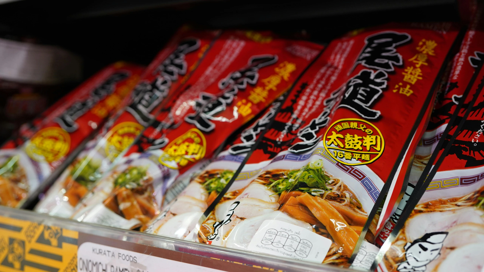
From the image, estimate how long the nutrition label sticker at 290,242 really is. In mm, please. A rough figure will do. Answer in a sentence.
I'd guess 48 mm.
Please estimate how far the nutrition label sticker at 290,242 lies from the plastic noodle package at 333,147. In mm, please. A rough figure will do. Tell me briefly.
approx 80 mm
